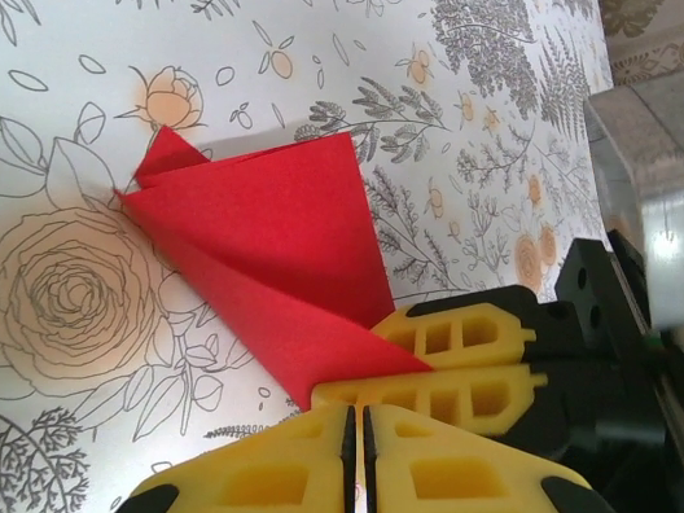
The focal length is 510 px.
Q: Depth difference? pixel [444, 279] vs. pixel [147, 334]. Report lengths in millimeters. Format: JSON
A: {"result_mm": 108}
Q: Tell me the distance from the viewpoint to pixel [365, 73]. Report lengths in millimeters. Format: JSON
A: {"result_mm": 204}
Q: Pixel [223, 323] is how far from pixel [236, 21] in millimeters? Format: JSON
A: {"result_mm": 93}
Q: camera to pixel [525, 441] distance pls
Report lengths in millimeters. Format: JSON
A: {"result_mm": 114}
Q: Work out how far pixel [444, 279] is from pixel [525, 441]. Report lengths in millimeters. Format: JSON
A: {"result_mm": 122}
